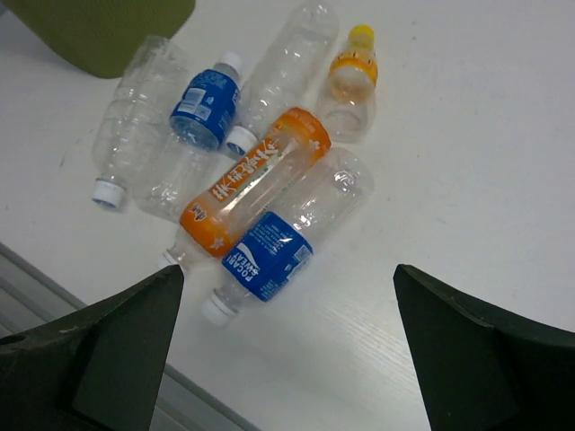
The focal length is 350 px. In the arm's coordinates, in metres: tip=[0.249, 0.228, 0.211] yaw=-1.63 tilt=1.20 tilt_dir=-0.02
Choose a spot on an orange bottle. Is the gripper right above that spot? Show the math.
Orange bottle: at (214, 220)
Spot straight below the gripper: (309, 318)
Gap right in the picture ~ -0.085 m
Gap up in the picture ~ 0.086 m
Picture right, in the arm's axes = (cos(yaw), sin(yaw)) = (cos(-1.63), sin(-1.63)) = (-0.059, -0.998)
Picture up, in the arm's axes = (-sin(yaw), cos(yaw)) = (0.998, -0.059)
Move = gap right * picture right + gap up * picture up = -0.085 * (-0.059, -0.998) + 0.086 * (0.998, -0.059) = (0.091, 0.080) m
New position = tip + move = (0.249, 0.228) + (0.091, 0.080) = (0.340, 0.308) m
Length of the move = sqrt(0.091**2 + 0.080**2) = 0.121 m
Lined up (within 0.02 m)? 0.121 >= 0.02, so no
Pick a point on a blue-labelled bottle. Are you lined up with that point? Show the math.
Blue-labelled bottle: at (312, 208)
Spot straight below the gripper: (309, 318)
Gap right in the picture ~ 0.007 m
Gap up in the picture ~ 0.110 m
Picture right, in the arm's axes = (cos(yaw), sin(yaw)) = (cos(-1.63), sin(-1.63)) = (-0.059, -0.998)
Picture up, in the arm's axes = (-sin(yaw), cos(yaw)) = (0.998, -0.059)
Move = gap right * picture right + gap up * picture up = 0.007 * (-0.059, -0.998) + 0.110 * (0.998, -0.059) = (0.109, -0.013) m
New position = tip + move = (0.249, 0.228) + (0.109, -0.013) = (0.358, 0.215) m
Length of the move = sqrt(0.109**2 + (-0.013)**2) = 0.110 m
Lined up (within 0.02 m)? 0.110 >= 0.02, so no
